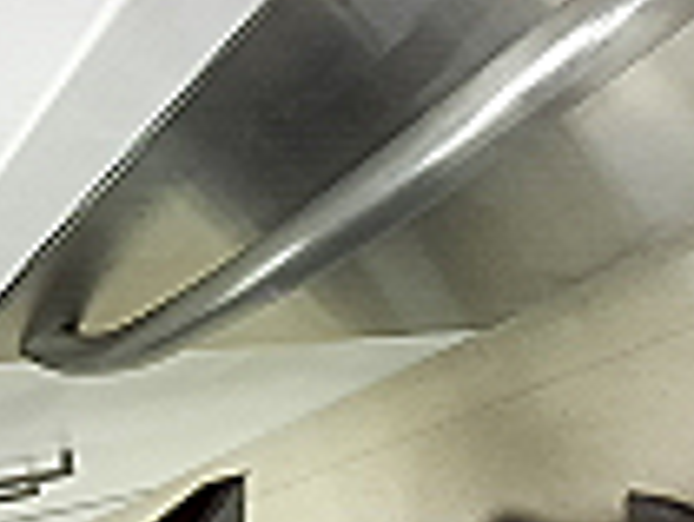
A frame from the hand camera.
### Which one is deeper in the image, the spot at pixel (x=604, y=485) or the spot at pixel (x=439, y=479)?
The spot at pixel (x=439, y=479).

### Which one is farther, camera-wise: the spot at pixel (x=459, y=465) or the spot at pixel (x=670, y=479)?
The spot at pixel (x=459, y=465).

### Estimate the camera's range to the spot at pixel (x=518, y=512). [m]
0.956m.

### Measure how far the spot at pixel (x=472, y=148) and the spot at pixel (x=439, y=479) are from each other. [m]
0.971m.

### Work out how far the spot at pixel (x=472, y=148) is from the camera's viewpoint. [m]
0.185m.

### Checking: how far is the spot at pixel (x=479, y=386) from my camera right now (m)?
1.018m.

